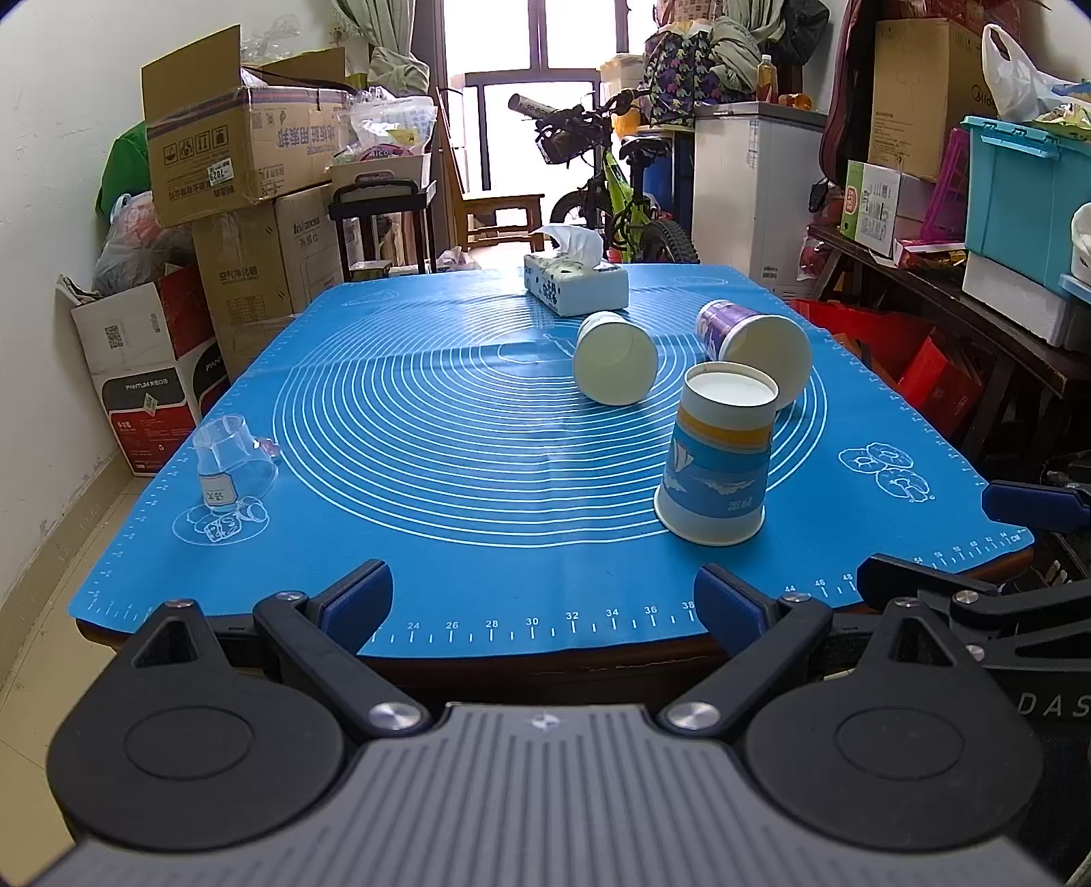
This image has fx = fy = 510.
**Question:** Which one is farther, camera-wise: the tissue box at [573, 288] or the white cup at [615, 361]?
[a] the tissue box
[b] the white cup
**Answer:** a

**Question:** Edge to edge, how wide is the white cup at [615, 361]?
[a] 0.032 m
[b] 0.016 m
[c] 0.065 m
[d] 0.008 m
**Answer:** c

